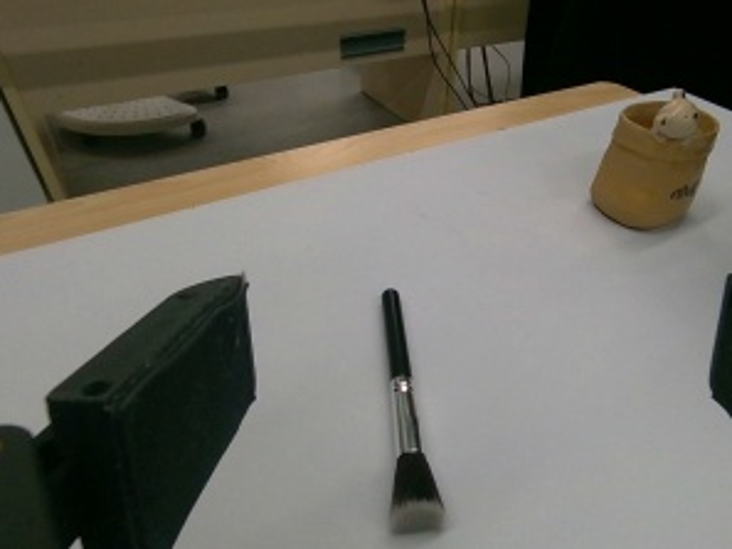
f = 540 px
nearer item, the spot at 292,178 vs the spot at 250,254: spot at 250,254
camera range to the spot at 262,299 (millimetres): 348
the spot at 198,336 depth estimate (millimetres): 81
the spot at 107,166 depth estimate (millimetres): 1774
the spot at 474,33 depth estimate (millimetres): 1662
